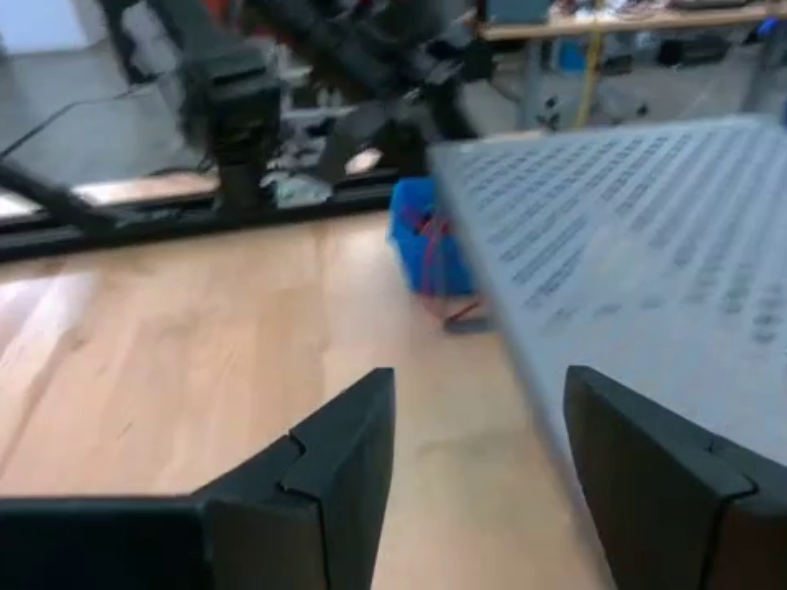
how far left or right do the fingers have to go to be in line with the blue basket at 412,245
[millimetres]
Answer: 22 mm left.
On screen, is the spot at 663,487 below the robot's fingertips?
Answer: Yes.
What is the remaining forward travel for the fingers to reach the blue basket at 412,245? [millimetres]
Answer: 289 mm.
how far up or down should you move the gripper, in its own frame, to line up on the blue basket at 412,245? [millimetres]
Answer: 47 mm down.
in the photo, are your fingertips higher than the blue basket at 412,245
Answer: No.
